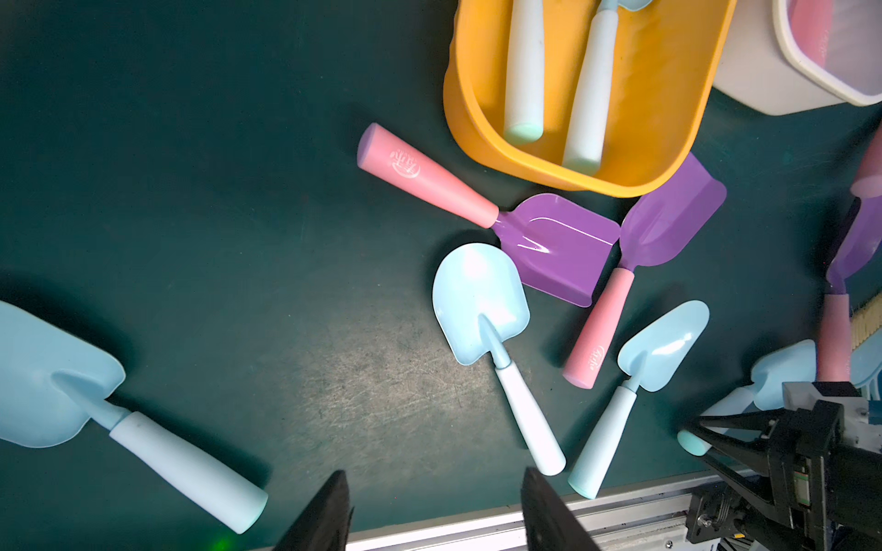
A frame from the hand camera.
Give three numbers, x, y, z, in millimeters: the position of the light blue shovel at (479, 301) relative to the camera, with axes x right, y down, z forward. (33, 9, 238)
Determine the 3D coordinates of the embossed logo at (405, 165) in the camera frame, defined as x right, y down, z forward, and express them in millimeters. (-19, -71, 188)
